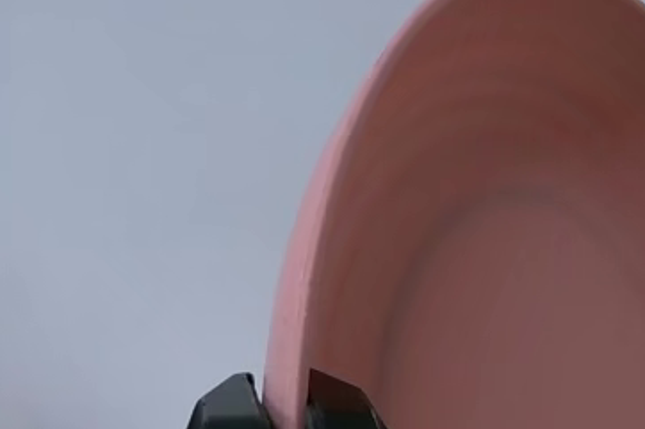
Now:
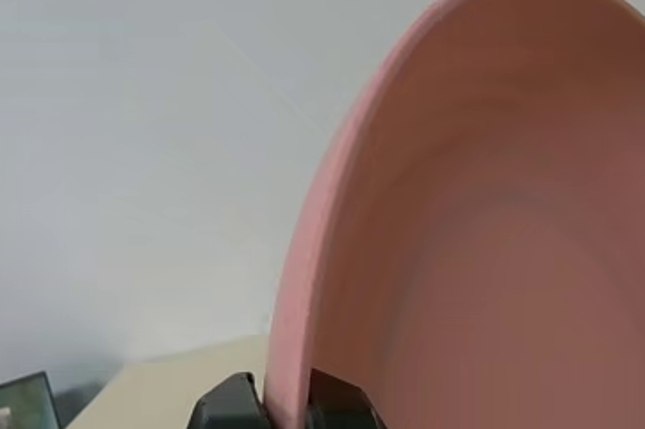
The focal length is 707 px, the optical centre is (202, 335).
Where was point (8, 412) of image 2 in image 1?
out of view
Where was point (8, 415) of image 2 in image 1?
out of view
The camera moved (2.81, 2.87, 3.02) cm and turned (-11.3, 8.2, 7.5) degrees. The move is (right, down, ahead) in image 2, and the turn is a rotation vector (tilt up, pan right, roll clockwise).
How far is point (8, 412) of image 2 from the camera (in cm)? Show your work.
In image 1: out of view, so can't triangulate
Depth ≈ 111.4 cm
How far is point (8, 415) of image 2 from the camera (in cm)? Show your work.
In image 1: out of view, so can't triangulate
Depth ≈ 111.6 cm
